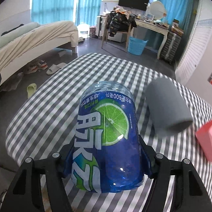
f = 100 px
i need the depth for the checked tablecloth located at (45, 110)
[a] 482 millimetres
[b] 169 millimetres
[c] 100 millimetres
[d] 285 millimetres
b
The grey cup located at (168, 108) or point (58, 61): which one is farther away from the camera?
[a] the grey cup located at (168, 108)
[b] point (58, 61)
b
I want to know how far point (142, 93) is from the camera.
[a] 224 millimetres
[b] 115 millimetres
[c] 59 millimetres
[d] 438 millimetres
a
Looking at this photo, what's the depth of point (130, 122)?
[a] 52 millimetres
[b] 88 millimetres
b
